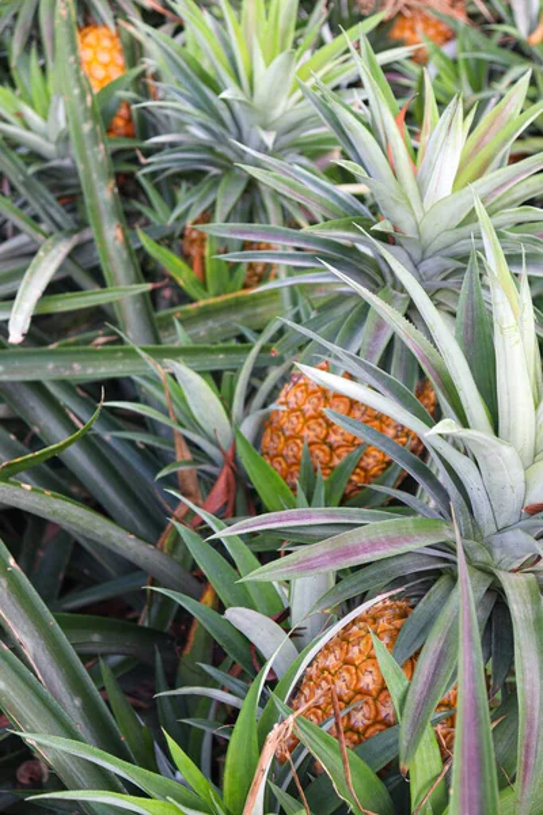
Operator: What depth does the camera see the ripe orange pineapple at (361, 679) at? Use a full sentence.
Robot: The z-distance from the camera to the ripe orange pineapple at (361, 679) is 722 millimeters.
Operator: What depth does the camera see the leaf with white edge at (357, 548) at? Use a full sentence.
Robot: The z-distance from the camera to the leaf with white edge at (357, 548) is 643 millimeters.
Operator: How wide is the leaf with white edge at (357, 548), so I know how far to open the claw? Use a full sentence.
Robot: To fit around the leaf with white edge at (357, 548), the fingers should spread 19 millimeters.
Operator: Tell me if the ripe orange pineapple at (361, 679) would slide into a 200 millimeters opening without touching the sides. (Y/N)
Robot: Y
